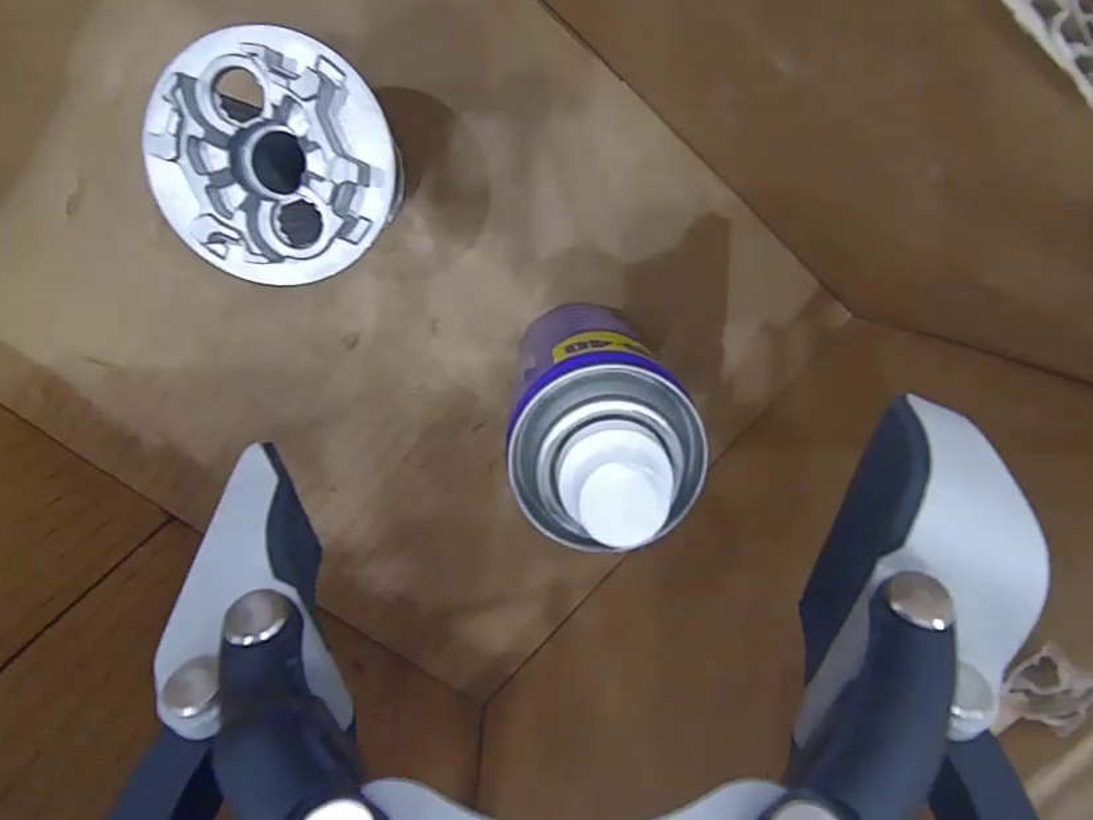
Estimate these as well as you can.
1. Which side should I shove the silver metal wheel from, right or left, so it slides out of the frame across the more distant side edge?
Left
2. If the camera pans right, will the silver metal wheel drift toward the middle of the frame?
No
